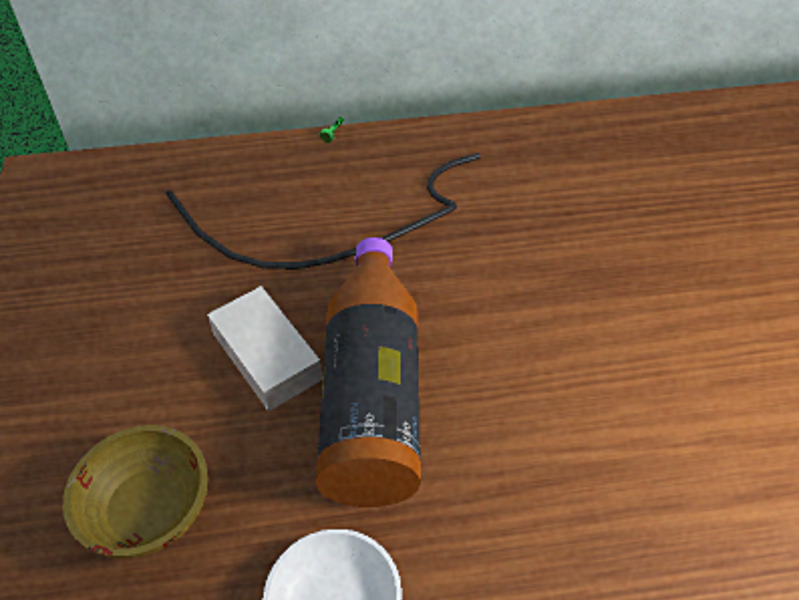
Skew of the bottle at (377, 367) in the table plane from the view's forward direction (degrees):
2
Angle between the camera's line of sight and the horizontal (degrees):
51
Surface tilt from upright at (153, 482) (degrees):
89
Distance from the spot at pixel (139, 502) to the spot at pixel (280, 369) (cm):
13.3
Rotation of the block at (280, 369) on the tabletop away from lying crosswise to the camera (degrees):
55
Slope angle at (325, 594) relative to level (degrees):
0
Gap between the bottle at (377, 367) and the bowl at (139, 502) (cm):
7.4
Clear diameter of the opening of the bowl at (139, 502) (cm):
8.5
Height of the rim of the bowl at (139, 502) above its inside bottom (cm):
2.6
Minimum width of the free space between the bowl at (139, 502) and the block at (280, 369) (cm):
6.1
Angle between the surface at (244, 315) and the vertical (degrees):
90
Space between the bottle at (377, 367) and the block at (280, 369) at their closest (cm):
0.6
